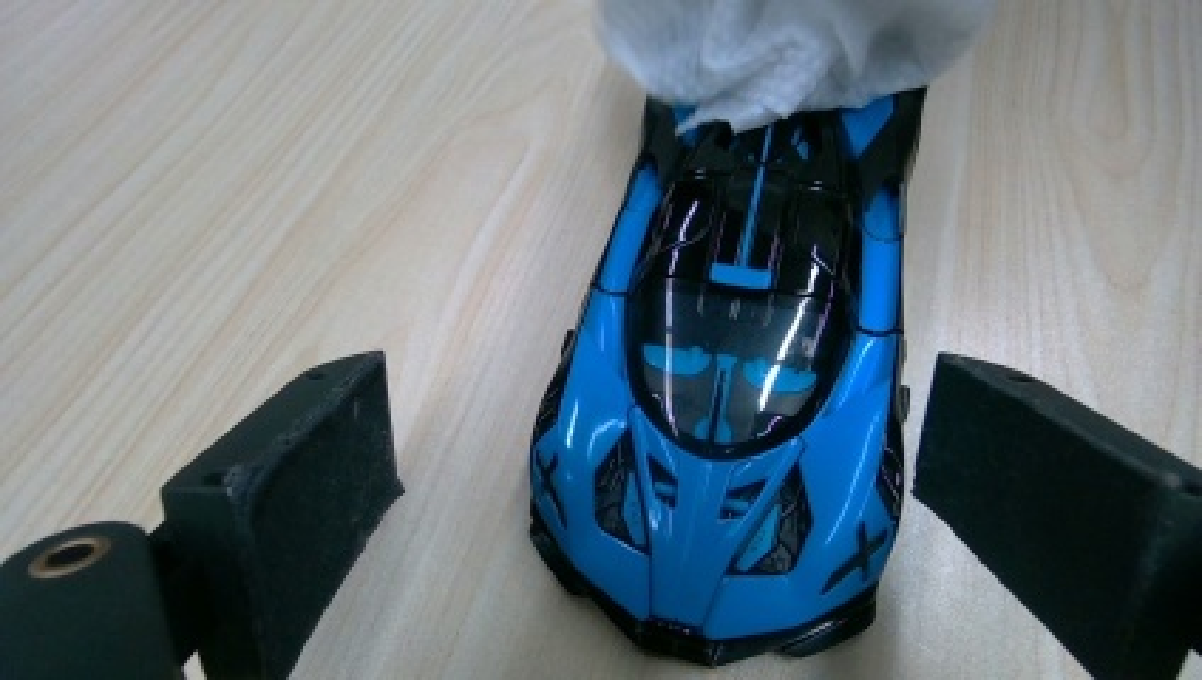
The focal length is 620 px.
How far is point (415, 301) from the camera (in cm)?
16.8
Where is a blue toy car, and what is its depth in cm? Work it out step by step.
Location: (715, 451)
Endpoints: (561, 365), (898, 382)
Span in the image = sqrt((898 - 561)**2 + (382 - 365)**2) = 337 px
Real span ~ 6.4 cm
Distance from the camera = focal length * real span / span in the image = 620 * 6.4 / 337 = 11.8 cm
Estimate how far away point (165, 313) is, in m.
0.179
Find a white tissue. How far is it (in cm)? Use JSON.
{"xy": [752, 60], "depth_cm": 11.5}
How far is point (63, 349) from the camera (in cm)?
17.7
